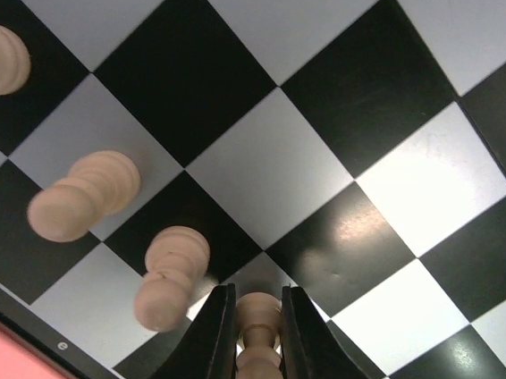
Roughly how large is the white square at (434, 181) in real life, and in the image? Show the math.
Actual size ≈ 3.1 cm
Opposite edges: (386, 218), (483, 146)
Size in the image = √((483 − 386)² + (218 − 146)²) = 121 px
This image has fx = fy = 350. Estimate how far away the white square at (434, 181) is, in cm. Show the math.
Depth = focal length × actual size / size in the image = 350 × 3.1 / 121 = 9.0 cm
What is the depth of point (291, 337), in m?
0.065
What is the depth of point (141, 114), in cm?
8.6
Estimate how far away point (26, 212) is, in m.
0.092
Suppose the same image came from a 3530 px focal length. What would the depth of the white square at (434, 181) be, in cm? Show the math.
Depth = focal length × actual size / size in the image = 3530 × 3.1 / 121 = 90.4 cm
